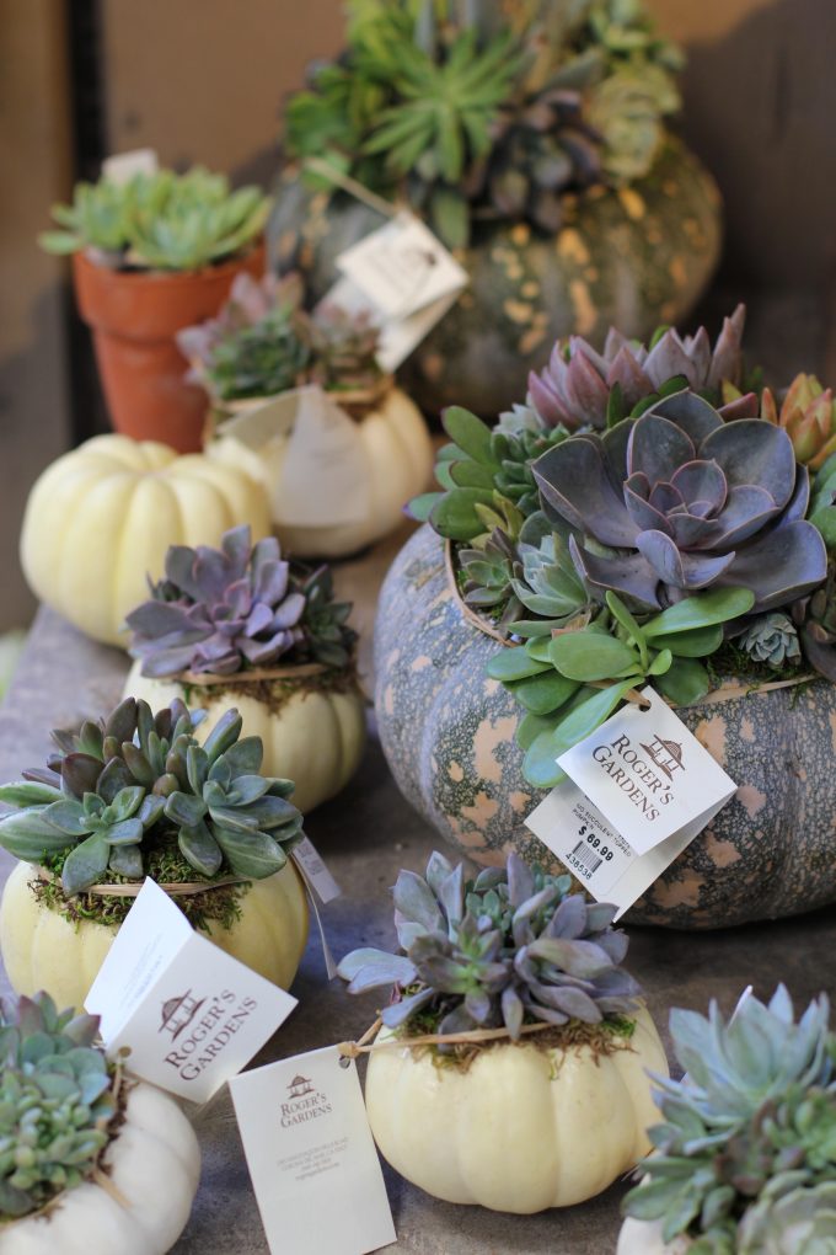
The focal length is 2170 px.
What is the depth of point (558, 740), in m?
0.74
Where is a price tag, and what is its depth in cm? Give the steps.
Pixel: (630, 802)
Endpoints: (577, 875), (685, 727)
Span in pixels = √((685 - 577)² + (875 - 727)²) = 183 px
True span ≈ 6.4 cm
Distance from the camera = focal length · true span / span in pixels = 2170 · 6.4 / 183 = 75.9 cm
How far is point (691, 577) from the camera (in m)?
0.75
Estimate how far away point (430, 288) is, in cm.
116.8
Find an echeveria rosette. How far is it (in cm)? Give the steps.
Pixel: (496, 952)
Endpoints: (347, 955), (623, 957)
Span in pixels = √((623 - 347)² + (957 - 955)²) = 276 px
True span ≈ 8.8 cm
Distance from the camera = focal length · true span / span in pixels = 2170 · 8.8 / 276 = 69.2 cm
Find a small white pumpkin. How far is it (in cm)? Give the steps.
Pixel: (516, 1121)
Endpoints: (371, 1128), (654, 1111)
Span in pixels = √((654 - 371)² + (1128 - 1111)²) = 284 px
True span ≈ 9.1 cm
Distance from the camera = focal length · true span / span in pixels = 2170 · 9.1 / 284 = 69.5 cm
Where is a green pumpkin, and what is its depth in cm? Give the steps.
Pixel: (531, 276)
Endpoints: (279, 268), (716, 257)
Span in pixels = √((716 - 279)² + (268 - 257)²) = 437 px
True span ≈ 24.5 cm
Distance from the camera = focal length · true span / span in pixels = 2170 · 24.5 / 437 = 121.7 cm
